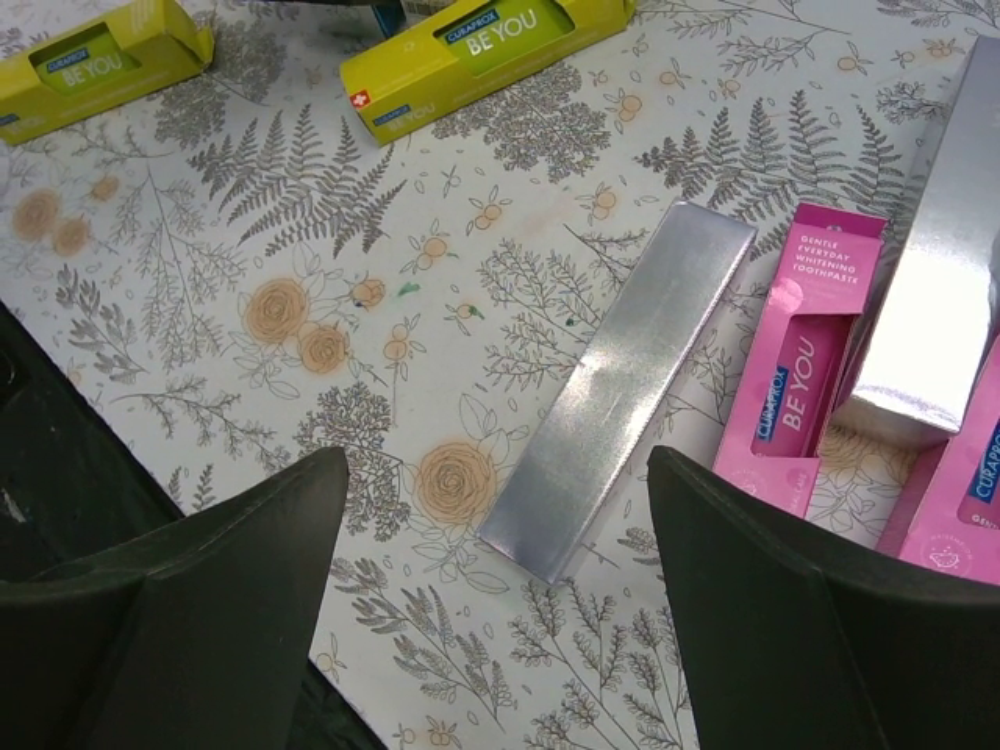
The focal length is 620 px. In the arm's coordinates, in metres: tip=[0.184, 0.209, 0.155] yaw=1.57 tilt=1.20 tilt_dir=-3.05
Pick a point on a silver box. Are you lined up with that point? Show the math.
Silver box: pixel (560, 483)
Where the gripper would land if lowered straight down: (556, 506)
Error right in the picture ≈ 0.002 m
Error up in the picture ≈ 0.009 m
Picture right, in the arm's axes = (cos(yaw), sin(yaw)) = (cos(1.57), sin(1.57)) = (0.001, 1.000)
Picture up, in the arm's axes = (-sin(yaw), cos(yaw)) = (-1.000, 0.001)
Move = error right · picture right + error up · picture up = 0.002 · (0.001, 1.000) + 0.009 · (-1.000, 0.001) = (-0.009, 0.002) m
New position = tip + move = (0.184, 0.209) + (-0.009, 0.002) = (0.175, 0.211) m
Length of the move = √((-0.009)² + 0.002²) = 0.009 m
Lined up (within 0.02 m)? 0.009 < 0.02, so yes
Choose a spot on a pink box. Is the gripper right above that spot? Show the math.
Pink box: pixel (783, 405)
Where the gripper would land if lowered straight down: (556, 506)
Error right in the picture ≈ 0.091 m
Error up in the picture ≈ 0.039 m
Picture right, in the arm's axes = (cos(yaw), sin(yaw)) = (cos(1.57), sin(1.57)) = (0.001, 1.000)
Picture up, in the arm's axes = (-sin(yaw), cos(yaw)) = (-1.000, 0.001)
Move = error right · picture right + error up · picture up = 0.091 · (0.001, 1.000) + 0.039 · (-1.000, 0.001) = (-0.039, 0.091) m
New position = tip + move = (0.184, 0.209) + (-0.039, 0.091) = (0.145, 0.300) m
Length of the move = √((-0.039)² + 0.091²) = 0.099 m
Lined up (within 0.02 m)? 0.099 ≥ 0.02, so no
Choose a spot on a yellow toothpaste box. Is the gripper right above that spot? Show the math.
Yellow toothpaste box: pixel (474, 47)
Where the gripper would land if lowered straight down: (556, 506)
Error right in the picture ≈ -0.039 m
Error up in the picture ≈ 0.250 m
Picture right, in the arm's axes = (cos(yaw), sin(yaw)) = (cos(1.57), sin(1.57)) = (0.001, 1.000)
Picture up, in the arm's axes = (-sin(yaw), cos(yaw)) = (-1.000, 0.001)
Move = error right · picture right + error up · picture up = -0.039 · (0.001, 1.000) + 0.250 · (-1.000, 0.001) = (-0.250, -0.039) m
New position = tip + move = (0.184, 0.209) + (-0.250, -0.039) = (-0.066, 0.170) m
Length of the move = √((-0.250)² + (-0.039)²) = 0.253 m
Lined up (within 0.02 m)? 0.253 ≥ 0.02, so no
